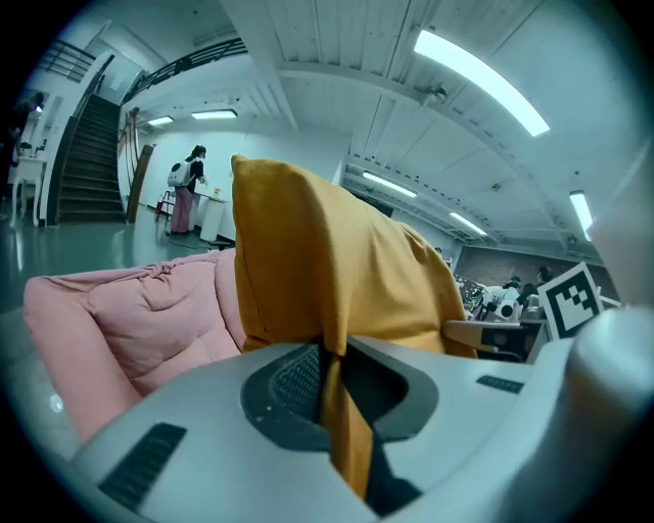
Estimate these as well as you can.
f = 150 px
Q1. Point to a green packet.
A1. I don't see the green packet anywhere in the frame.

Q2. Camera distance of point column 458, row 214, in metres?
A2. The depth of point column 458, row 214 is 2.82 m.

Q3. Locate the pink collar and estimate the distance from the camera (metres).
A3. No pink collar in view, so I can't say.

